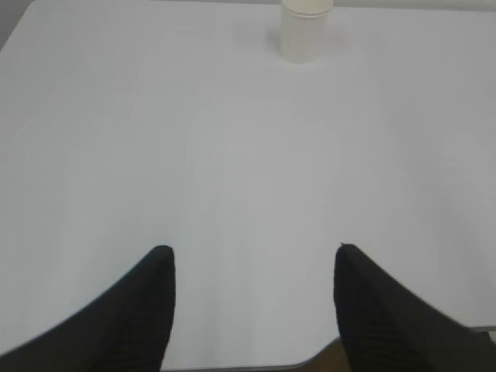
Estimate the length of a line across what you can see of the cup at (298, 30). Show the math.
Actual span ≈ 6.0 cm
Edges: (281, 30), (322, 32)
Span in the image = √((322 - 281)² + (32 - 30)²) = 41 px
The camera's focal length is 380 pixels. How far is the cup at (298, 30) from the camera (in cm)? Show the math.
Distance = focal length · actual span / span in the image = 380 · 6.0 / 41 = 55.6 cm
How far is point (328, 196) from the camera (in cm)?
42.2
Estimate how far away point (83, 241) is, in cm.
36.8
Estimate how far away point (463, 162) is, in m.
0.468
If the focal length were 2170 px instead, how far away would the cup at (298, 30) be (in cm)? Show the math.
Distance = focal length · actual span / span in the image = 2170 · 6.0 / 41 = 317.6 cm
